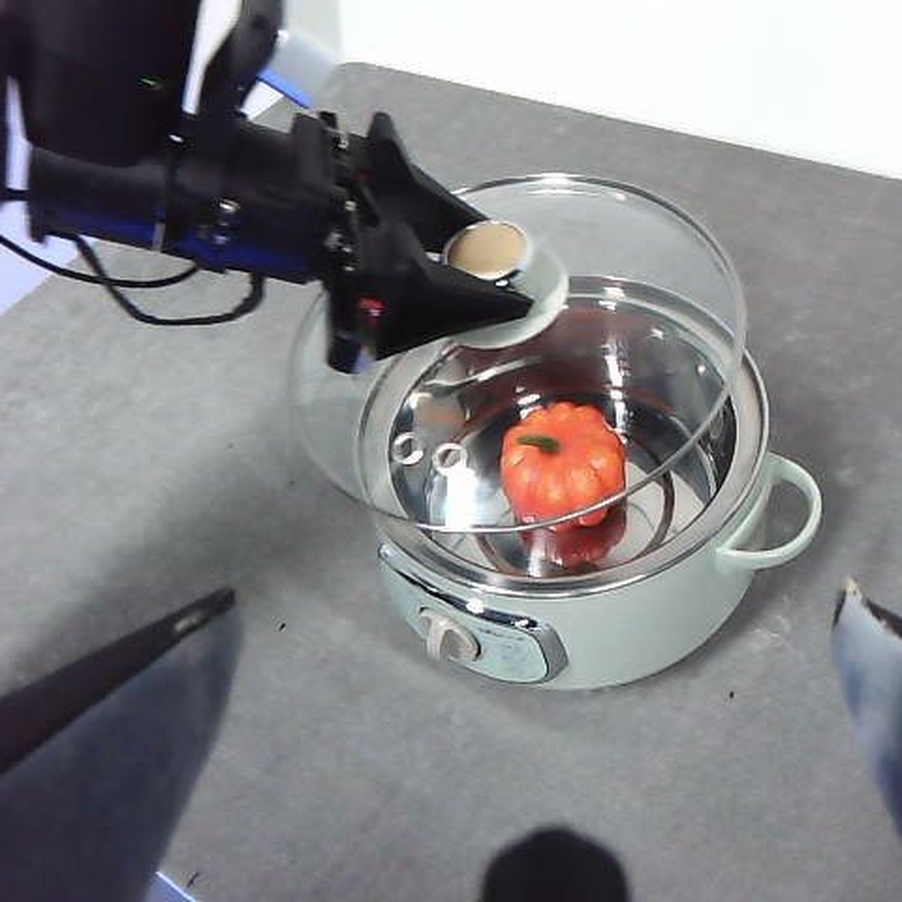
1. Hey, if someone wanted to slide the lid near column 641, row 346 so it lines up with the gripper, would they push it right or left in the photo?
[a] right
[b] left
[b] left
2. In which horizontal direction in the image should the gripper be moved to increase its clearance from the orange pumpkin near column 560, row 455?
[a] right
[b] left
[b] left
